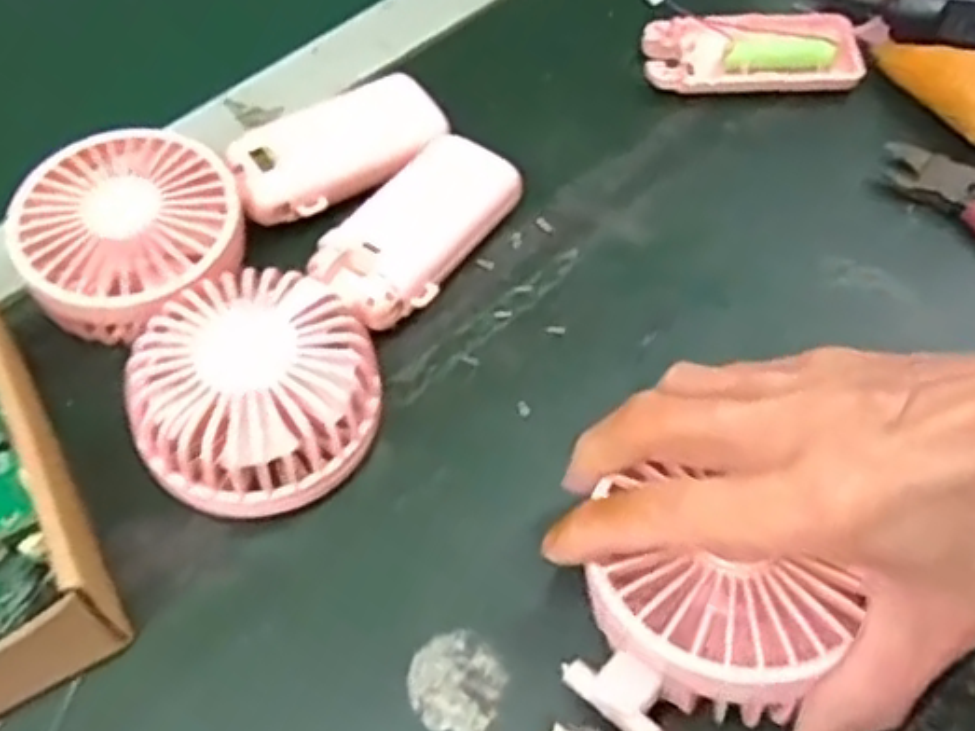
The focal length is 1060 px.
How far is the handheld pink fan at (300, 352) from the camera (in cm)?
41.8
